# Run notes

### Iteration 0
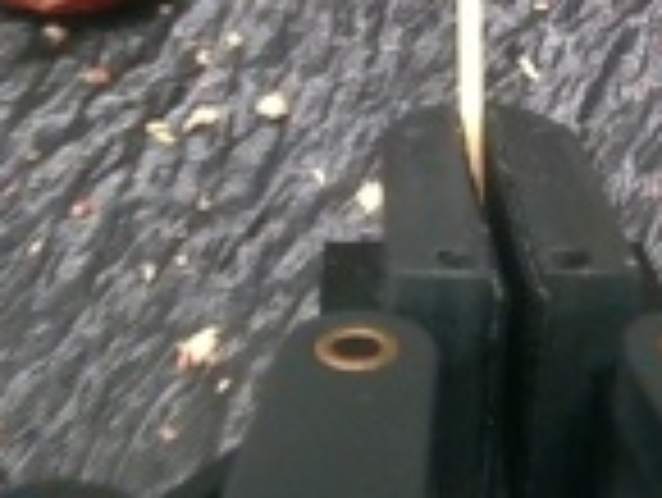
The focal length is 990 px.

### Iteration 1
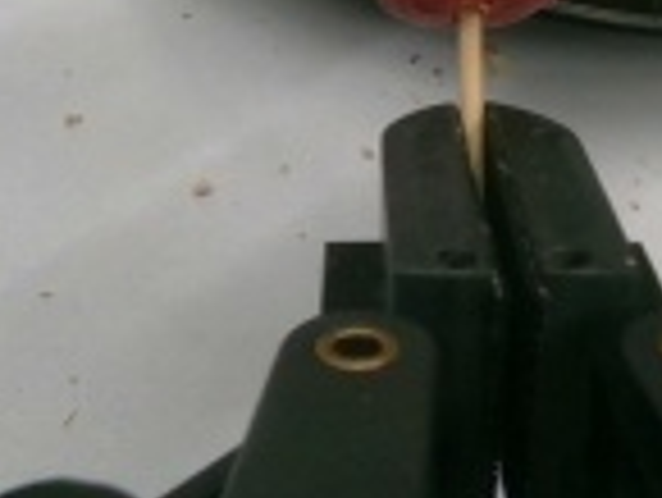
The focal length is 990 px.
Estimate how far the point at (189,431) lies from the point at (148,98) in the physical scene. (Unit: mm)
Estimated: 55 mm.

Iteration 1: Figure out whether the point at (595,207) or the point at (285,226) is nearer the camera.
That would be the point at (595,207).

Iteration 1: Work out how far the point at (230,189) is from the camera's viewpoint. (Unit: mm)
Approximately 152 mm.

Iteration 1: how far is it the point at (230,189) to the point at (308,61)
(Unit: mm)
They're about 29 mm apart.

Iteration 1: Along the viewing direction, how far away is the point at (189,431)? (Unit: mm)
That's 134 mm.

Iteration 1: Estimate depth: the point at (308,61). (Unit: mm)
166 mm, roughly.

